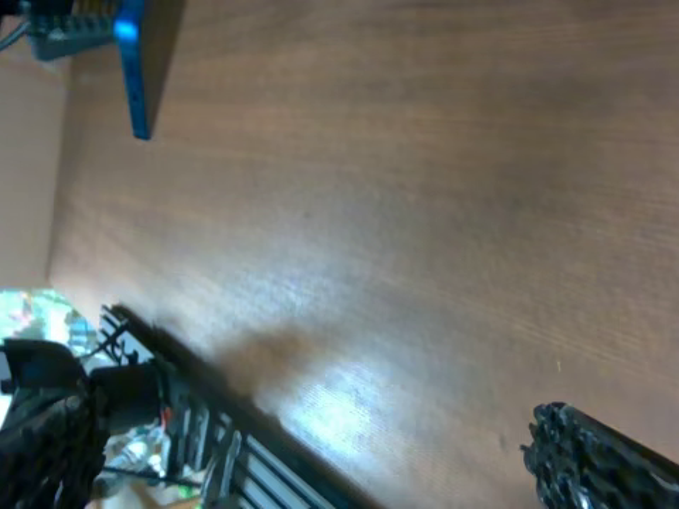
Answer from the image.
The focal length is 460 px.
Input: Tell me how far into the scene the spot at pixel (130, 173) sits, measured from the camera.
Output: The spot at pixel (130, 173) is at a depth of 23.7 inches.
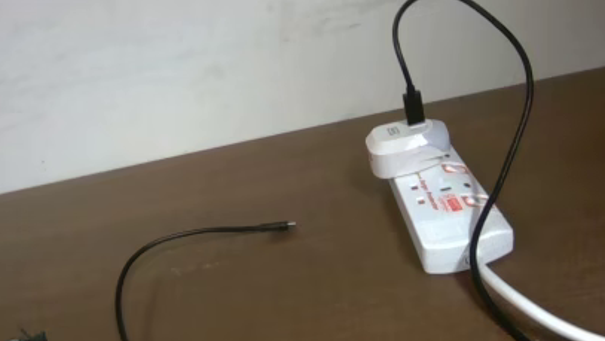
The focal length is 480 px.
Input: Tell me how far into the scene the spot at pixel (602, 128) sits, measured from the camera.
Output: The spot at pixel (602, 128) is at a depth of 18.7 inches.
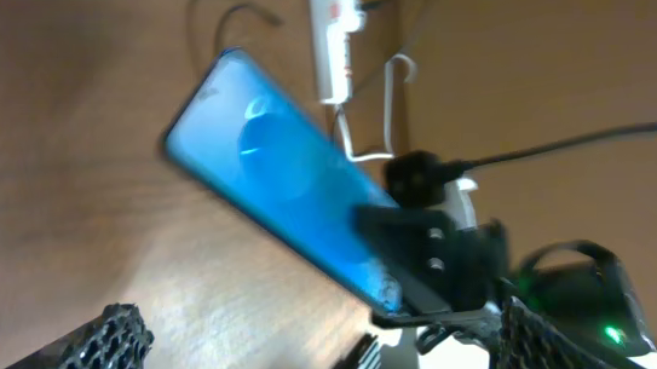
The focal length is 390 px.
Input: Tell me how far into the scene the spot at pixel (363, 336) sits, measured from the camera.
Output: The spot at pixel (363, 336) is at a depth of 28.0 inches.
